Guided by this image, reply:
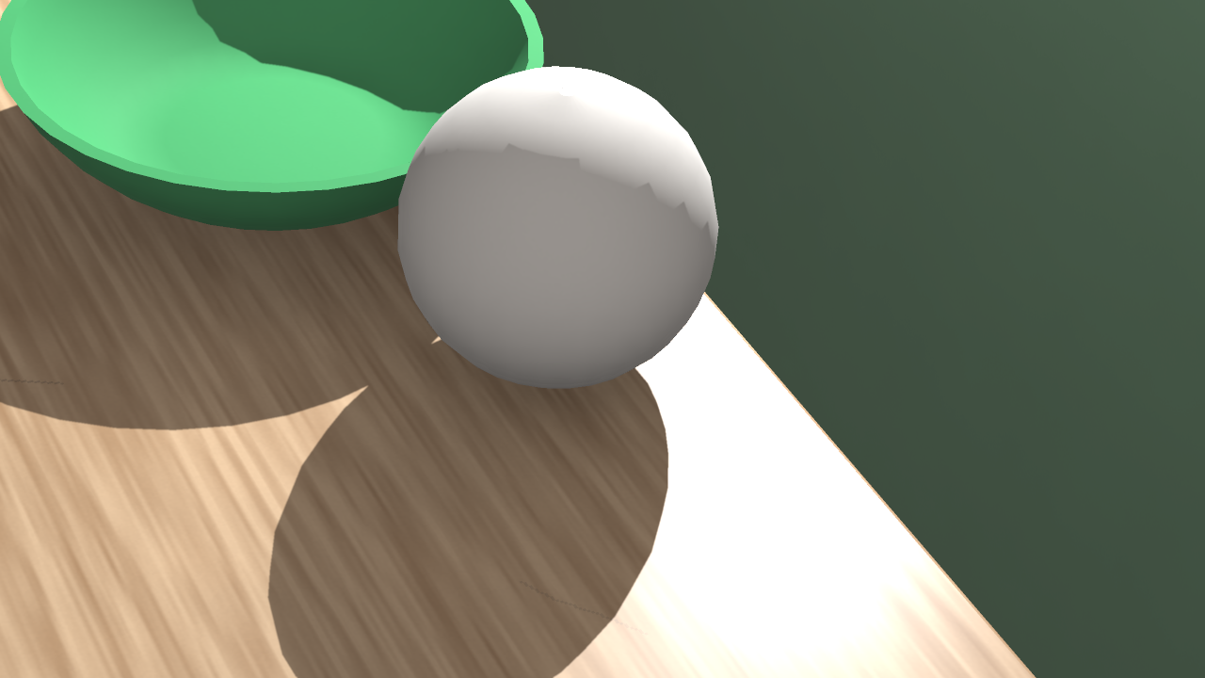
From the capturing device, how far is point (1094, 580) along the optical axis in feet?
2.939

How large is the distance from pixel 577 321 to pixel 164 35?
14.6 centimetres

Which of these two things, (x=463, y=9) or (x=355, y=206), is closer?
(x=355, y=206)

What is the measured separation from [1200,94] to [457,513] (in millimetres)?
431

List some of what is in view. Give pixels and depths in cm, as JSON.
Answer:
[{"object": "ball", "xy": [557, 227], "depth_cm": 41.0}]

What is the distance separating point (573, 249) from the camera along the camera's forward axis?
411 mm

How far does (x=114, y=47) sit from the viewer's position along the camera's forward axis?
508mm

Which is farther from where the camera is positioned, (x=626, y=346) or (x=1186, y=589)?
(x=1186, y=589)

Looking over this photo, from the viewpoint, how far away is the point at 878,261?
982 mm

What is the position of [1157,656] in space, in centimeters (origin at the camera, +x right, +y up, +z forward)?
(19.5, -11.2, 87.1)

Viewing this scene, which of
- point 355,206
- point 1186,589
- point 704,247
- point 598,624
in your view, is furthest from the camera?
point 1186,589

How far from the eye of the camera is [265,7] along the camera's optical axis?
0.525m

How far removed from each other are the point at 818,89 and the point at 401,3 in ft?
1.606

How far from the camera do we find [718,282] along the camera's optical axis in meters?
1.113

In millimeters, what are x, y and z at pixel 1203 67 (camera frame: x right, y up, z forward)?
(188, 85, 774)

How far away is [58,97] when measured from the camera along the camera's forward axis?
48.6 cm

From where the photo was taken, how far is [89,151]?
45.0cm

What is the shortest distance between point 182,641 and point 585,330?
0.084m
